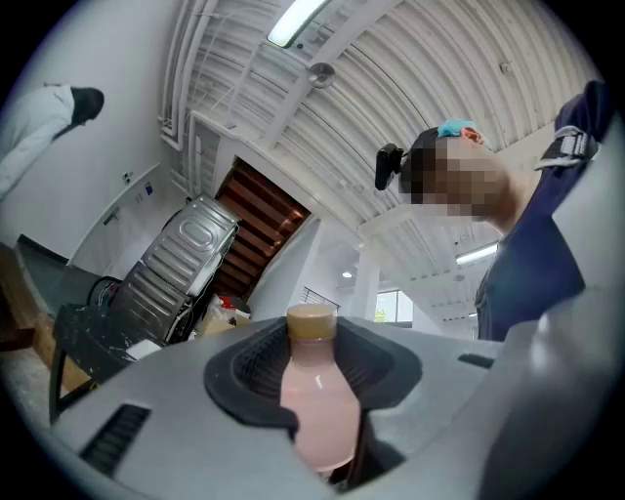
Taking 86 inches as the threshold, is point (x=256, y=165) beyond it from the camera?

No

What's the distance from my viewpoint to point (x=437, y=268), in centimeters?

230 centimeters

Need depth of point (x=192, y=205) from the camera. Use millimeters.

1095 millimeters

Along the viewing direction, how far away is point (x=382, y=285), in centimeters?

653 centimeters

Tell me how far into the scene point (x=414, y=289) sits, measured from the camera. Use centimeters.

298 centimeters

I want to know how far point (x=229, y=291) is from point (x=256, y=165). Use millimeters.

2416 millimeters

